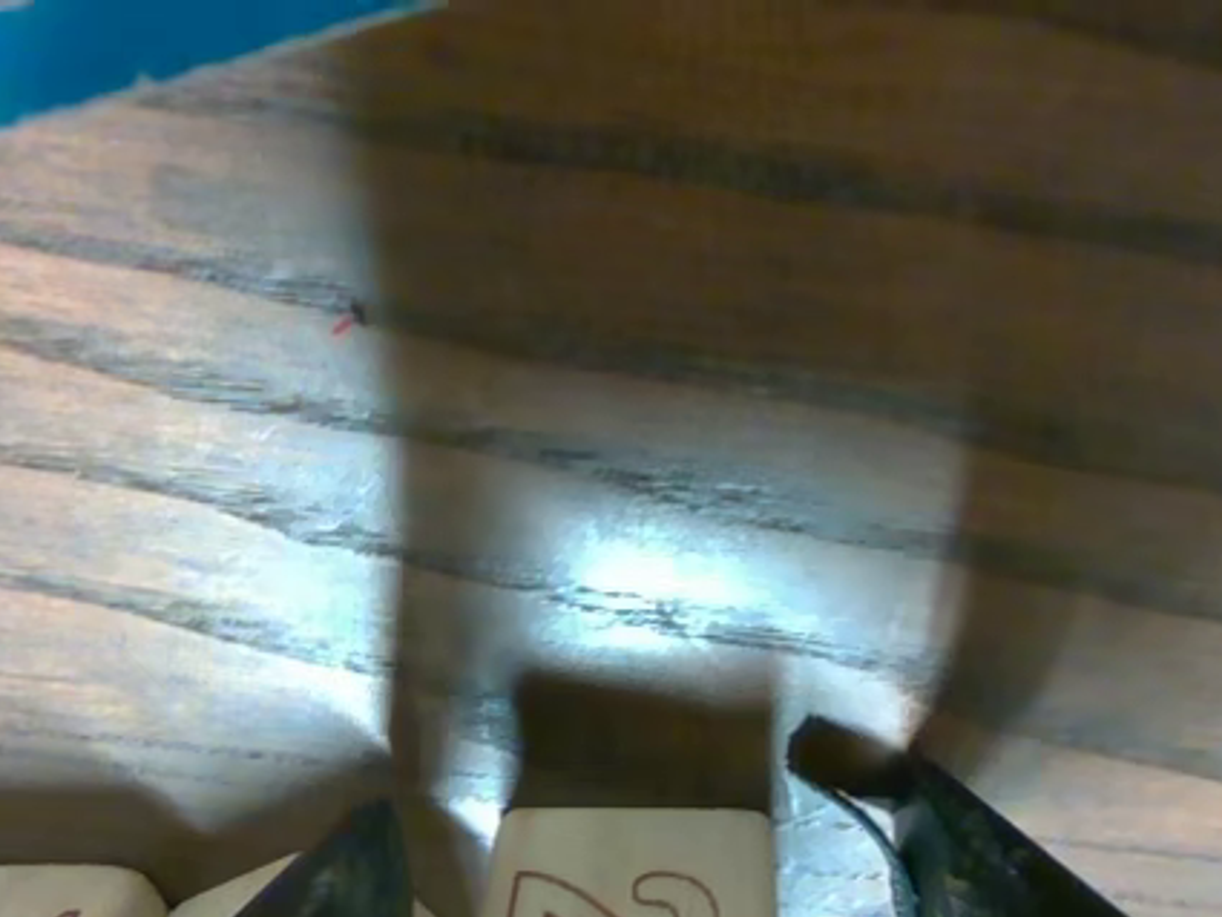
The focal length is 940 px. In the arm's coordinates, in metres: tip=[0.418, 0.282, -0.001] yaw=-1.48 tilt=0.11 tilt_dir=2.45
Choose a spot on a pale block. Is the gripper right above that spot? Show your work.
Pale block: at (628, 915)
Going straight down, the gripper lands at: (621, 856)
Gap right in the picture ≈ 0.002 m
Gap up in the picture ≈ 0.000 m
Picture right, in the arm's axes = (cos(yaw), sin(yaw)) = (cos(-1.48), sin(-1.48)) = (0.091, -0.996)
Picture up, in the arm's axes = (-sin(yaw), cos(yaw)) = (0.996, 0.091)
Move = gap right * picture right + gap up * picture up = 0.002 * (0.091, -0.996) + 0.000 * (0.996, 0.091) = (0.000, -0.002) m
Goal = tip + move = (0.418, 0.282) + (0.000, -0.002) = (0.418, 0.280) m
Distance to move = sqrt(0.000^2 + (-0.002)^2) = 0.002 m
Lined up (within 0.02 m)? 0.002 < 0.02, so yes
